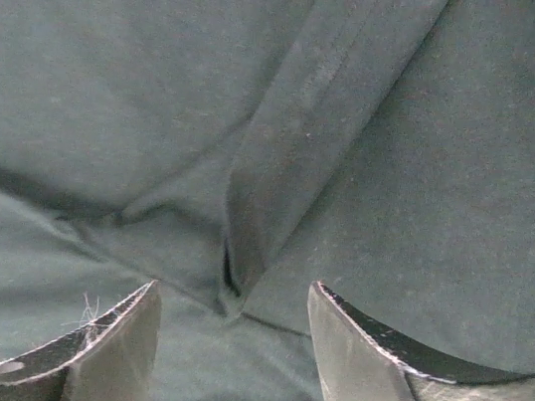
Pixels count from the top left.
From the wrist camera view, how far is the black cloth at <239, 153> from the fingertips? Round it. The gap from the gripper tips to the black cloth at <239, 153> is around 0.07 metres.
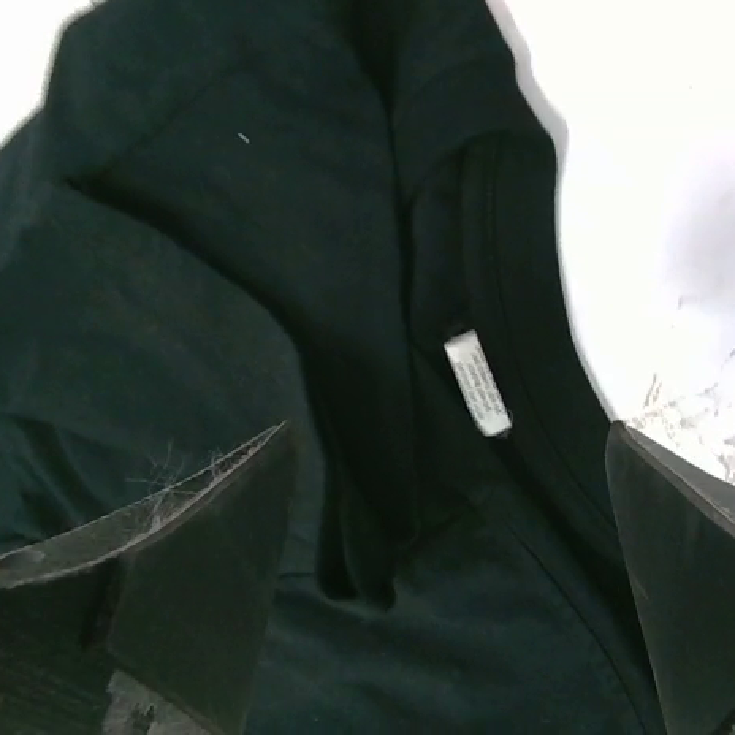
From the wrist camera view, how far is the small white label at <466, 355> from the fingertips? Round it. The gap from the gripper tips to the small white label at <466, 355> is around 0.05 metres.
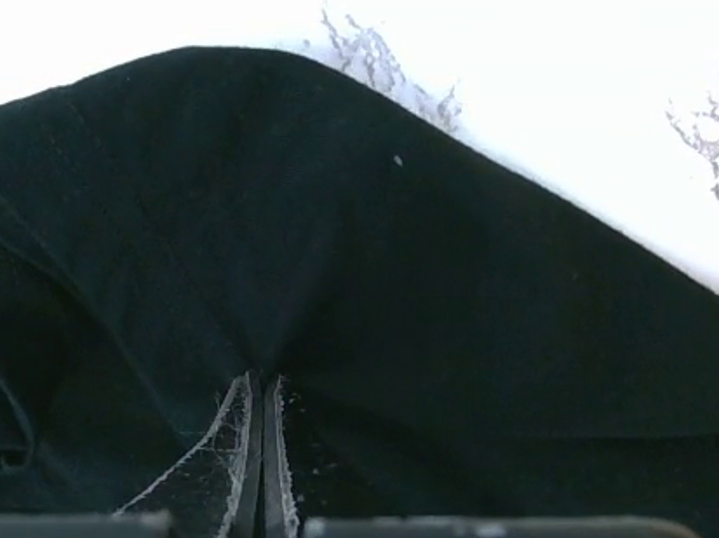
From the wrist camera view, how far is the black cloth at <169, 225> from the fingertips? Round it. The gap from the gripper tips to the black cloth at <169, 225> is around 0.04 metres.
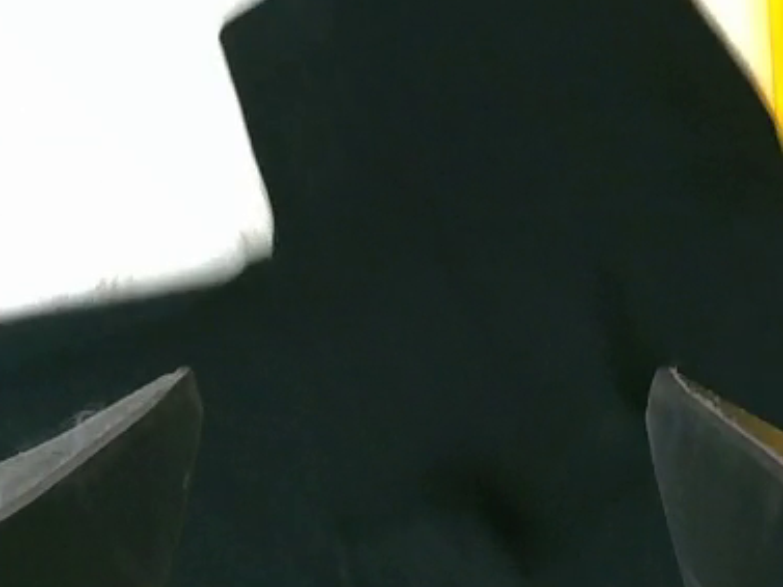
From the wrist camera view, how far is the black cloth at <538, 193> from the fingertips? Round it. The gap from the gripper tips to the black cloth at <538, 193> is around 0.23 metres.
